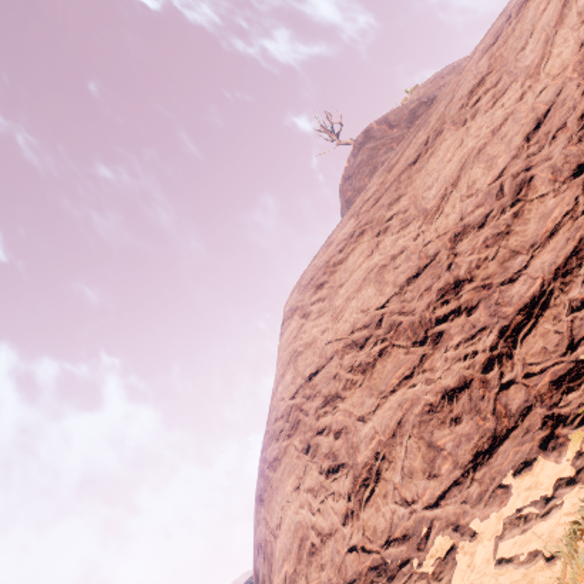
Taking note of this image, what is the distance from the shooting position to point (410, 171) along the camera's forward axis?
11003 mm

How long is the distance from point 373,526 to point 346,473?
117cm

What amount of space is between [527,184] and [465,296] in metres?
1.84

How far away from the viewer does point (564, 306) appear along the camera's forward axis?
13.6 feet

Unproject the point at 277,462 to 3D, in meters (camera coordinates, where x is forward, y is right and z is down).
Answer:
(9.16, -0.24, 3.45)

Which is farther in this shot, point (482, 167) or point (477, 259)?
point (482, 167)

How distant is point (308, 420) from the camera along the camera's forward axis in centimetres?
864

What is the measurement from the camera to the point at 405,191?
1065cm

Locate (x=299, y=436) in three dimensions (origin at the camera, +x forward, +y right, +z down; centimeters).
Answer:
(867, 20, 279)

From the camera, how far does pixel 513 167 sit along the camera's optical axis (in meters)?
6.80

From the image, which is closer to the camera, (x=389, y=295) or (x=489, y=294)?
(x=489, y=294)

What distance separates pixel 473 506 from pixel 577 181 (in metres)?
3.96

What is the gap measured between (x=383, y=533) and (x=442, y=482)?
43.3 inches

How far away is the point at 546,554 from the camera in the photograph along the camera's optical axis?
97.5 inches

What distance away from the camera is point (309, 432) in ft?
27.2

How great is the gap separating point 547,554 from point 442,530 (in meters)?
1.75

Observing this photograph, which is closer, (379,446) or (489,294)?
(489,294)

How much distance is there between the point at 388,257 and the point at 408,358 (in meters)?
3.35

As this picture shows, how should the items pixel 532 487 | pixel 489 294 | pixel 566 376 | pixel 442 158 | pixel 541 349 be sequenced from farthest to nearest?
pixel 442 158 → pixel 489 294 → pixel 541 349 → pixel 566 376 → pixel 532 487

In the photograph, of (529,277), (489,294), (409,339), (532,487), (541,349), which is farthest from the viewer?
(409,339)

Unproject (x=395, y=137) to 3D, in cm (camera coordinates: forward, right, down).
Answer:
(2497, 583, -845)

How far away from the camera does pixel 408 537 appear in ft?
15.1

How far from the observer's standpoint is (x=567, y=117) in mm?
5994
